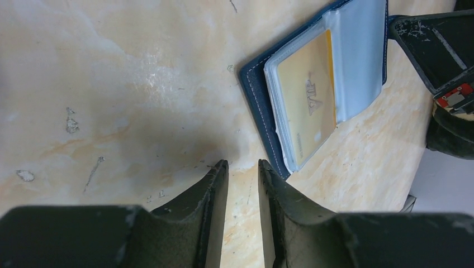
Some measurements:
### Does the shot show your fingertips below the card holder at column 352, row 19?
yes

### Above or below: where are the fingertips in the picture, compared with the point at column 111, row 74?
below

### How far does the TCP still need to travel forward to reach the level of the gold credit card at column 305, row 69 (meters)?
0.050

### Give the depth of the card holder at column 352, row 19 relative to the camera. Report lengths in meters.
0.174

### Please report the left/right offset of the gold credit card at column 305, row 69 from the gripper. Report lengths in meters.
right 0.041

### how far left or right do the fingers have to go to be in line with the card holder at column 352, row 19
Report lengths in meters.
right 0.081

